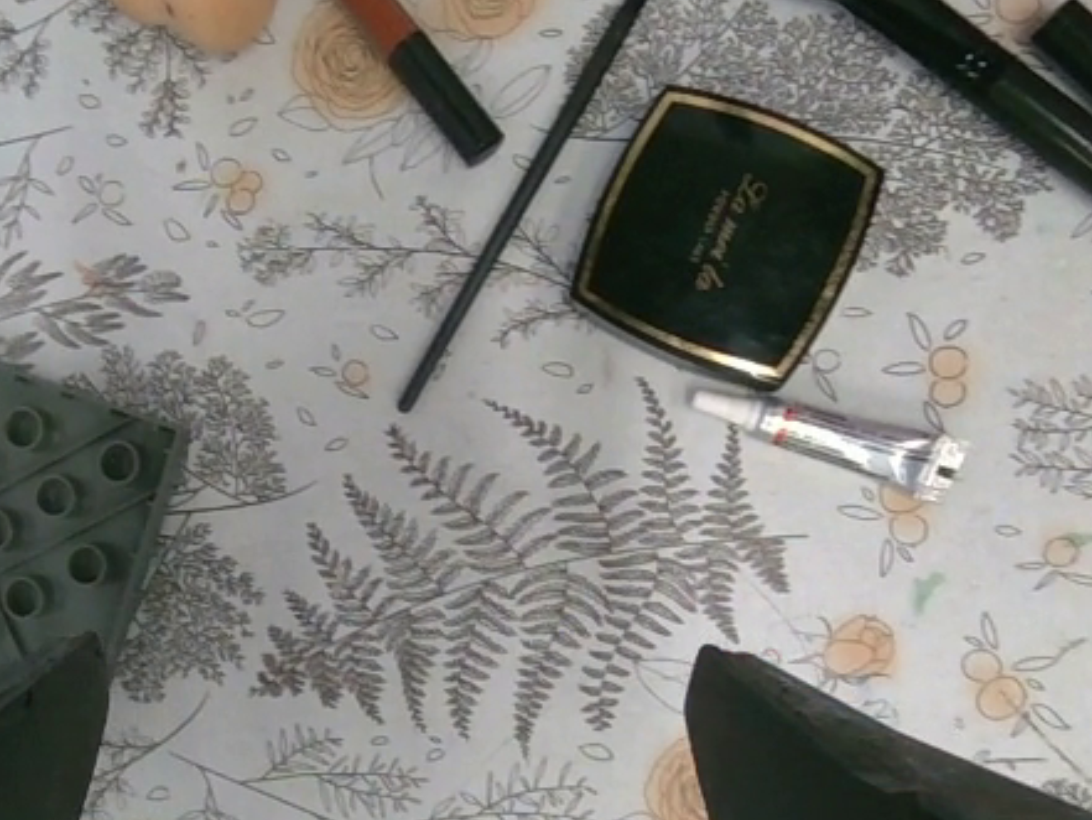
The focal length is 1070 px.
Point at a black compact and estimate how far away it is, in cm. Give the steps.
Pixel: (731, 214)
Endpoints: (669, 352), (782, 117)
Apparent size = √((782 - 669)² + (352 - 117)²) = 261 px
Physical size ≈ 6.6 cm
Distance = focal length · physical size / apparent size = 1070 · 6.6 / 261 = 27.1 cm
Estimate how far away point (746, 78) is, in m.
0.292
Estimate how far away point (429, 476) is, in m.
0.309
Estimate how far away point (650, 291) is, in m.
0.279
